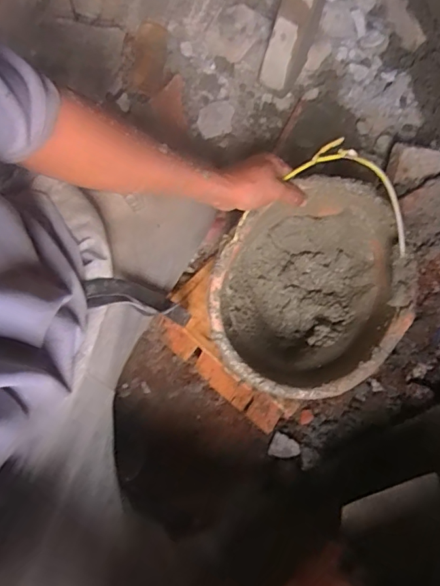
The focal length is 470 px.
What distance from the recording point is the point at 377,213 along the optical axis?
604mm

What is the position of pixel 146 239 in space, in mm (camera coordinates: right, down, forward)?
(-95, -70, 608)

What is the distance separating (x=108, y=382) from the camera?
1.767 ft

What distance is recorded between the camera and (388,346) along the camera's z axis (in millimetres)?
577

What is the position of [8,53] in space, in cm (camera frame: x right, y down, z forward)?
(-16.8, -19.1, 37.4)

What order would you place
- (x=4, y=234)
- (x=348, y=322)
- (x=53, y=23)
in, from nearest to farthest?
(x=4, y=234) → (x=348, y=322) → (x=53, y=23)

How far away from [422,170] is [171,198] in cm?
42.0

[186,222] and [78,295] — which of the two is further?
[186,222]

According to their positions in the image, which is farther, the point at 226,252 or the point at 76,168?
the point at 226,252

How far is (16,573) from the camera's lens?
40.6 cm

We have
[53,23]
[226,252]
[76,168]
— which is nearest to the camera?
[76,168]

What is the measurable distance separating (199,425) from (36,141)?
491 millimetres

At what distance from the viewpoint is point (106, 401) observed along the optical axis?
0.531m

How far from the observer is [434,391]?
72.6 centimetres

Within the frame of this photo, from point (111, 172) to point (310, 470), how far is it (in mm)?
511

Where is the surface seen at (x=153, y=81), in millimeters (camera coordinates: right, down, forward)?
(-112, -361, 793)

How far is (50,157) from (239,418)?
46.8 centimetres

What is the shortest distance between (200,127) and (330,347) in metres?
0.432

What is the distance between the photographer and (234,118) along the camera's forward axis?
809 mm

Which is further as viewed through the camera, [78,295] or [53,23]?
[53,23]

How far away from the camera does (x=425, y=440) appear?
69.3cm

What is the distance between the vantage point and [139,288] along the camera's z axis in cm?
56.3

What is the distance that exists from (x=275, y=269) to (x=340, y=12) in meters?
0.487
